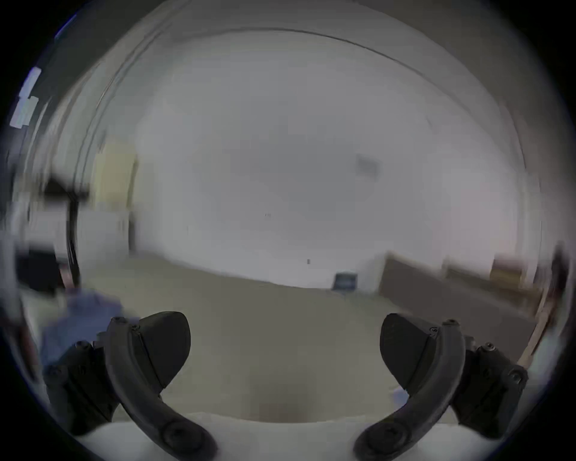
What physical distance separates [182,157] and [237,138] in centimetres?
51.5

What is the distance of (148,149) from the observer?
1174mm

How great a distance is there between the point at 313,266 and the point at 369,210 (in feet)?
1.936

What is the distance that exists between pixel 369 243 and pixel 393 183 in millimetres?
525

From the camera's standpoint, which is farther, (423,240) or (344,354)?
(423,240)

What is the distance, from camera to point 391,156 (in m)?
1.145

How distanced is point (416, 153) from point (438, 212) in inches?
22.41

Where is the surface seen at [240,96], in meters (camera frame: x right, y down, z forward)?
(-0.408, -1.149, 1.133)

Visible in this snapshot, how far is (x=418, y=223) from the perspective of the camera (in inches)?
46.01

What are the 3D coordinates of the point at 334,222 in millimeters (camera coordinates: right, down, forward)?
(328, -59, 1187)

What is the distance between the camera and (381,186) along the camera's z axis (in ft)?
3.816

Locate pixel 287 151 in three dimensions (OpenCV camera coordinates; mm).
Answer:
(-4, -581, 1164)

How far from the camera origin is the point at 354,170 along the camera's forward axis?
3.812ft

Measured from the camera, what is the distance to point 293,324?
0.681 meters

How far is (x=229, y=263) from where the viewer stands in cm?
121.6

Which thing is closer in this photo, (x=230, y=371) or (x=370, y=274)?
(x=230, y=371)

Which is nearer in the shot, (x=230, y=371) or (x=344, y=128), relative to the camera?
(x=230, y=371)

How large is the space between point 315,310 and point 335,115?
4.589 ft

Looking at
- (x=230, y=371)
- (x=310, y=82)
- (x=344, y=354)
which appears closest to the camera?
(x=230, y=371)

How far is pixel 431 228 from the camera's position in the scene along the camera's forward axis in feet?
3.826

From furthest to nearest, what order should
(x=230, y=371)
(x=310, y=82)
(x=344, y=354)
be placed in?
(x=310, y=82), (x=344, y=354), (x=230, y=371)

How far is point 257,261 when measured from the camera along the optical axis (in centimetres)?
121.0

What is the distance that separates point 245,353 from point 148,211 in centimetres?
147.7
